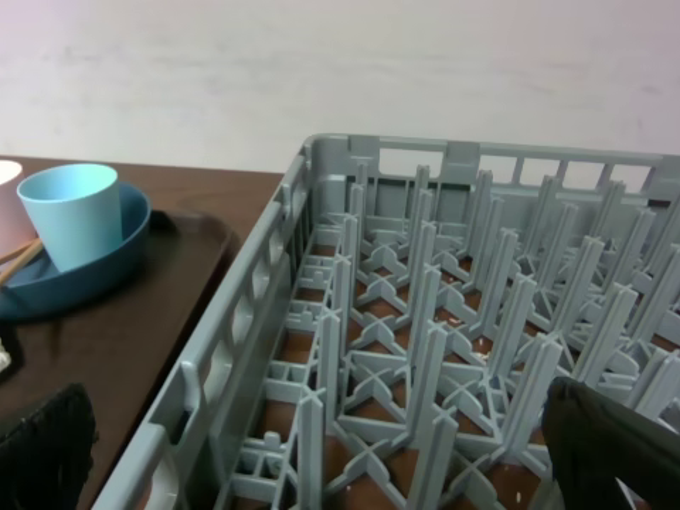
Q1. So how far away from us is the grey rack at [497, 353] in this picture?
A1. 30.4cm

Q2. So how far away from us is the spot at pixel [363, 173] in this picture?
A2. 46.4cm

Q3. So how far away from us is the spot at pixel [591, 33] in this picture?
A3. 50.4cm

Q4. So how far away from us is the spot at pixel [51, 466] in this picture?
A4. 7.8cm

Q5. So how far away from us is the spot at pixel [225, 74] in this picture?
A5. 55.6cm

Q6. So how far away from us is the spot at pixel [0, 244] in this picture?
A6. 36.7cm

